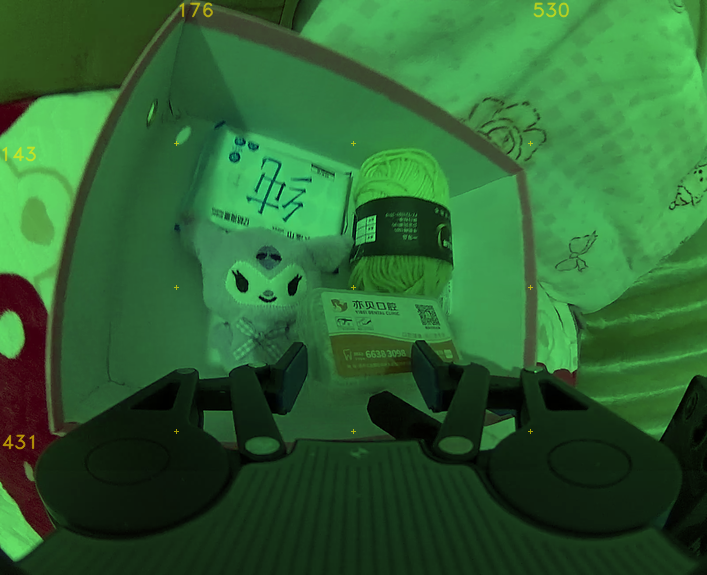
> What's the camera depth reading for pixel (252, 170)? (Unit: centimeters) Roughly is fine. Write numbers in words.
Twenty-three centimetres
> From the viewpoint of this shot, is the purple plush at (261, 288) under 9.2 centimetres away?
No
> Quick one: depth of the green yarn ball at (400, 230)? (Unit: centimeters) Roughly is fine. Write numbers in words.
Twenty-four centimetres
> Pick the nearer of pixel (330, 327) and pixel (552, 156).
Pixel (330, 327)
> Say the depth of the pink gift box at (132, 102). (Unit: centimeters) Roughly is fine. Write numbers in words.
Twelve centimetres
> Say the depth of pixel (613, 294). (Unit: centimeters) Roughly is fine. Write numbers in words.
Forty-seven centimetres
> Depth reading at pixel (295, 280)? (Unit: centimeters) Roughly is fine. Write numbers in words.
Twenty-two centimetres
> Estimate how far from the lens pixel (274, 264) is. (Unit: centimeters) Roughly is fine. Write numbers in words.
Twenty-one centimetres
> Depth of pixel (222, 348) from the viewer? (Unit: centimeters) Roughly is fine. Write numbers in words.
Twenty-one centimetres
